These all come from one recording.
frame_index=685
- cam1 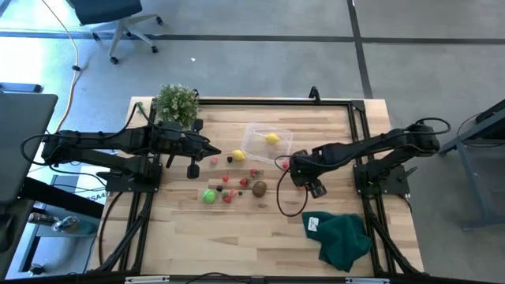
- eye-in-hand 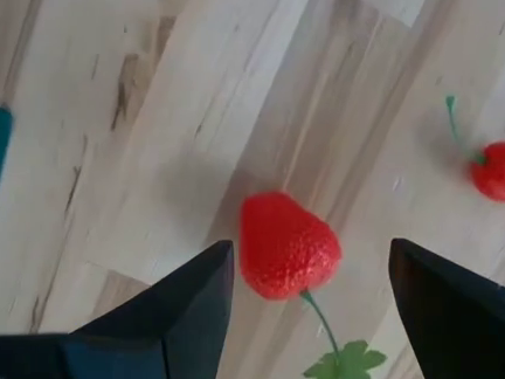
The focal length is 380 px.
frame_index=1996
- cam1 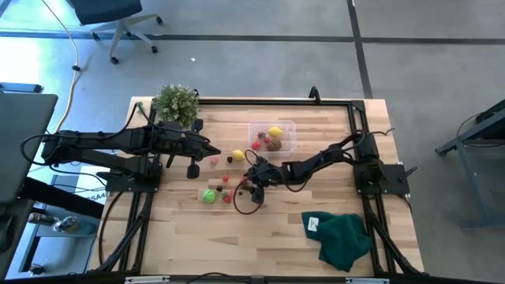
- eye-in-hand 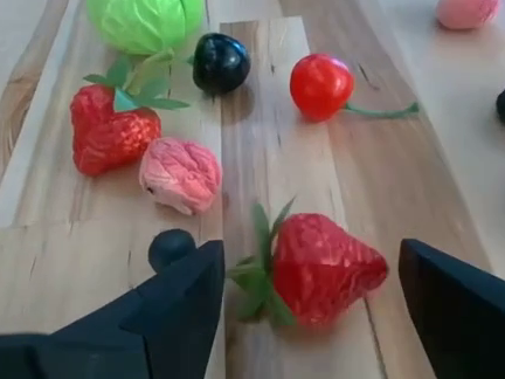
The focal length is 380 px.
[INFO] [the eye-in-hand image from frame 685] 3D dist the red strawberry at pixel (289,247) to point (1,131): 13 centimetres
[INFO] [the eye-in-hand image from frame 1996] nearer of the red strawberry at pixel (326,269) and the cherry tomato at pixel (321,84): the red strawberry
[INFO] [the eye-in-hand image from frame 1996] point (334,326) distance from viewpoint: 11 centimetres
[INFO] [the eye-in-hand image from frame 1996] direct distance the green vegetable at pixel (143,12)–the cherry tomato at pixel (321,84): 8 centimetres
